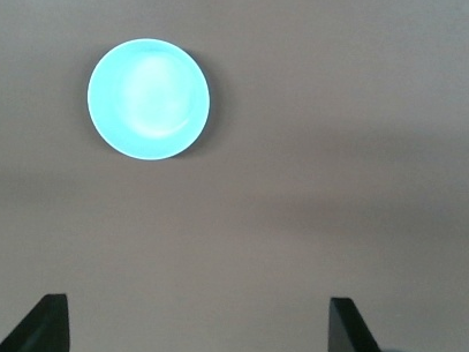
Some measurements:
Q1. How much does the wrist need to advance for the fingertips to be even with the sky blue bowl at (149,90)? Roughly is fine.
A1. 325 millimeters.

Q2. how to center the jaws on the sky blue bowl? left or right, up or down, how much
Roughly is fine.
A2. Left 75 millimeters / up 81 millimeters.

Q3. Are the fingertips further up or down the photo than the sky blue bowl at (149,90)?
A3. Down.

